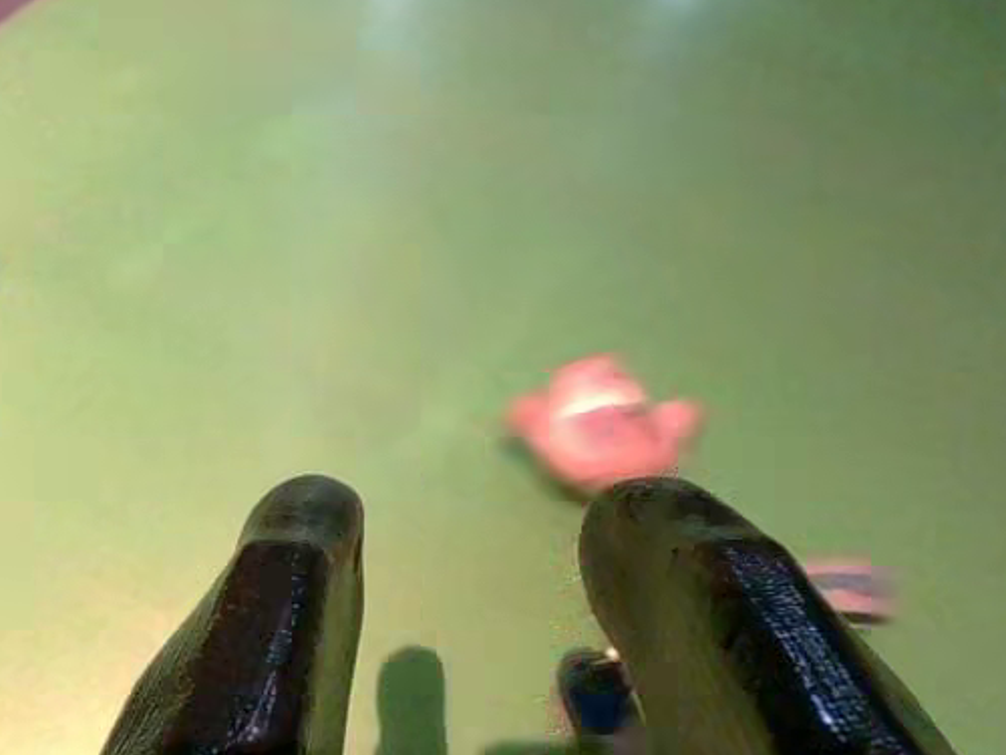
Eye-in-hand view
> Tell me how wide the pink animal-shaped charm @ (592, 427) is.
Looks like 1.6in.
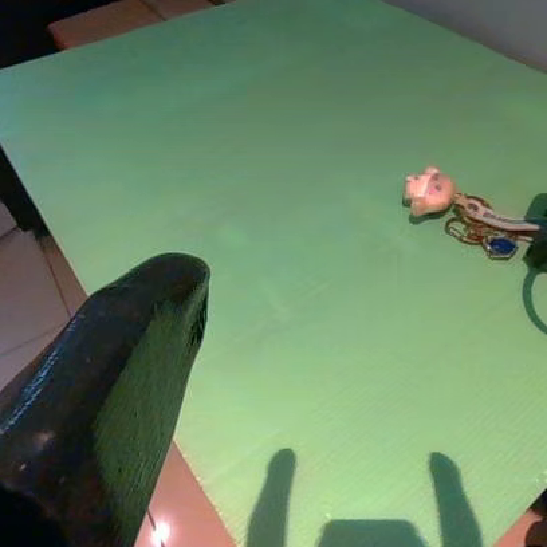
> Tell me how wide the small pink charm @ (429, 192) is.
Looks like 1.4in.
